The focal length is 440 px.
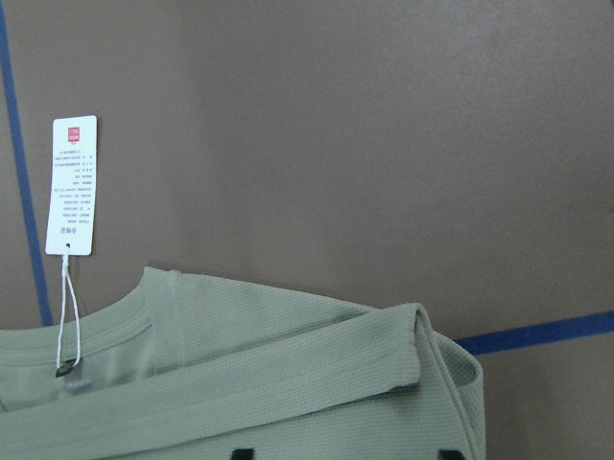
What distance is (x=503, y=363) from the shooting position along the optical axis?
22.7 centimetres

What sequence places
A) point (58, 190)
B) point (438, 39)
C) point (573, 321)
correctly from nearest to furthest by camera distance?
point (573, 321) → point (438, 39) → point (58, 190)

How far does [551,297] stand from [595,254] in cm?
3.0

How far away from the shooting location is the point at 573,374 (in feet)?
0.712

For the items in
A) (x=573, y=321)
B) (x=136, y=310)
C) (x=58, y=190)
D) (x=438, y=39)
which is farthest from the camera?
(x=58, y=190)

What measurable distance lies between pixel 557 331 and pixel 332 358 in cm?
11.5

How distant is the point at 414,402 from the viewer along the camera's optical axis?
0.745 ft

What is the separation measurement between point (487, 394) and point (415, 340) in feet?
0.155

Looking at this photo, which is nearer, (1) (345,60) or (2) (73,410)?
(1) (345,60)

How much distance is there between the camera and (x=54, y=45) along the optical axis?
0.334 m

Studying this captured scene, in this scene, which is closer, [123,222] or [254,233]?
[254,233]

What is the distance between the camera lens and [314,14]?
0.271m

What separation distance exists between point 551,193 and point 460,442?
0.132 m

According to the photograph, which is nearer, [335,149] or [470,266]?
[470,266]

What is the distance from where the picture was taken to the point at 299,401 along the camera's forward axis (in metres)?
0.247

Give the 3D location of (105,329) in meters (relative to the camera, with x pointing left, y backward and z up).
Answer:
(0.137, -0.299, -0.068)

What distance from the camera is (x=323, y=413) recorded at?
0.246 meters

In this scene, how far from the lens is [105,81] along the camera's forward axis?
31.6 cm

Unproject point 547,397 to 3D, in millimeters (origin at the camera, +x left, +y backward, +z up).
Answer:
(-119, -220, -84)

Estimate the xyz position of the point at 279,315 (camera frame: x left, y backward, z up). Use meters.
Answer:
(0.017, -0.263, -0.052)

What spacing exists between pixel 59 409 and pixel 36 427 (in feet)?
0.082

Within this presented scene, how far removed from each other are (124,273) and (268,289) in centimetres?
10.7

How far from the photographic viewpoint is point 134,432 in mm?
286
